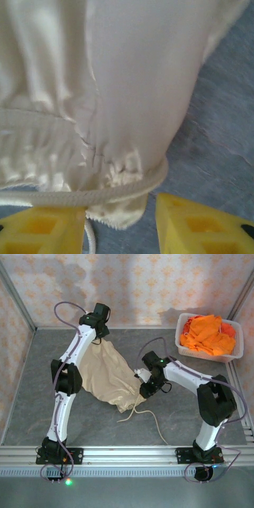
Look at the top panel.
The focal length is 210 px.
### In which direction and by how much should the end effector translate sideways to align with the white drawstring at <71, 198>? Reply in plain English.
Centering the tool tip on the white drawstring at <71, 198> calls for a sideways translation of 0.019 meters left.

